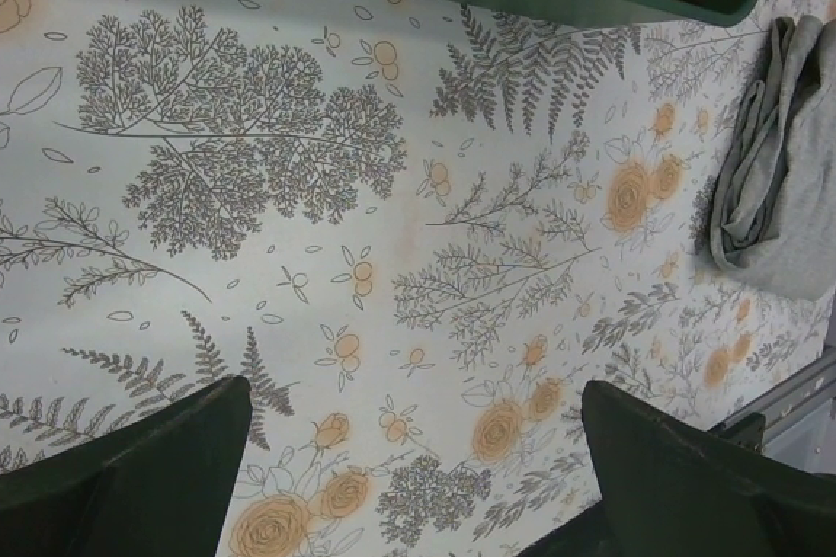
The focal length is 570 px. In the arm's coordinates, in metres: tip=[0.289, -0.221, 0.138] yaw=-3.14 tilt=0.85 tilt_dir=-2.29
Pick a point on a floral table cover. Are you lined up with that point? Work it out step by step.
Floral table cover: pixel (410, 211)
Where the gripper would land if lowered vertically: (249, 301)
Error right in the image ≈ 0.081 m
Error up in the image ≈ 0.034 m
Image right, in the arm's axes = (cos(yaw), sin(yaw)) = (cos(-3.14), sin(-3.14)) = (-1.000, -0.002)
Image up, in the arm's axes = (-sin(yaw), cos(yaw)) = (0.002, -1.000)
Move = error right · image right + error up · image up = 0.081 · (-1.000, -0.002) + 0.034 · (0.002, -1.000) = (-0.081, -0.034) m
Target = tip + move = (0.289, -0.221) + (-0.081, -0.034) = (0.208, -0.255) m
Length of the move = √((-0.081)² + (-0.034)²) = 0.088 m
Lined up (within 0.02 m)? 0.088 ≥ 0.02, so no
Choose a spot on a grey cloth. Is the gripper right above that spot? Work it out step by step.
Grey cloth: pixel (798, 172)
Where the gripper would land if lowered vertically: (249, 301)
Error right in the image ≈ 0.400 m
Error up in the image ≈ 0.051 m
Image right, in the arm's axes = (cos(yaw), sin(yaw)) = (cos(-3.14), sin(-3.14)) = (-1.000, -0.002)
Image up, in the arm's axes = (-sin(yaw), cos(yaw)) = (0.002, -1.000)
Move = error right · image right + error up · image up = 0.400 · (-1.000, -0.002) + 0.051 · (0.002, -1.000) = (-0.400, -0.052) m
Target = tip + move = (0.289, -0.221) + (-0.400, -0.052) = (-0.111, -0.273) m
Length of the move = √((-0.400)² + (-0.052)²) = 0.403 m
Lined up (within 0.02 m)? 0.403 ≥ 0.02, so no
